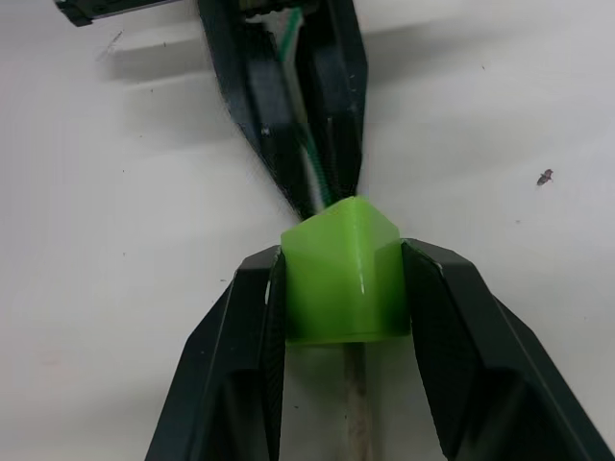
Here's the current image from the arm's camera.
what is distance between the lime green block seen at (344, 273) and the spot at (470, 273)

2.5 cm.

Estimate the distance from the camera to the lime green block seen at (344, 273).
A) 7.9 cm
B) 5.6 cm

A)

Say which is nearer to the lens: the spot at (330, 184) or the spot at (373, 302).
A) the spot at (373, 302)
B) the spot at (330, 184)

A)

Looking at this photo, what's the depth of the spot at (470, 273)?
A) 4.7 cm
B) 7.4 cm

B)

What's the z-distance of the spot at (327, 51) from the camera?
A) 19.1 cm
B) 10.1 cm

B)

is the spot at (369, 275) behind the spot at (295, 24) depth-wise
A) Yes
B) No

B)

